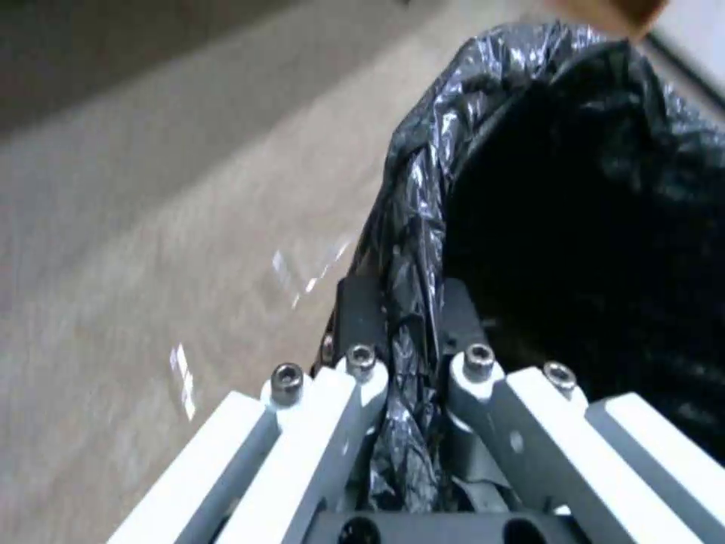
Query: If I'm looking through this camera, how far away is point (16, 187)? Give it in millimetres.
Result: around 395 millimetres
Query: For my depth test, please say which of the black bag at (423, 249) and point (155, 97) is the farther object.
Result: point (155, 97)
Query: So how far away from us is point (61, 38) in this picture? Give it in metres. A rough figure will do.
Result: around 0.49 metres
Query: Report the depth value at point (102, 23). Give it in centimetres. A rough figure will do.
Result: around 52 centimetres
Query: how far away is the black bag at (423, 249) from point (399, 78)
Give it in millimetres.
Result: around 639 millimetres
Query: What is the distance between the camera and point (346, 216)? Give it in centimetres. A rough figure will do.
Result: around 52 centimetres
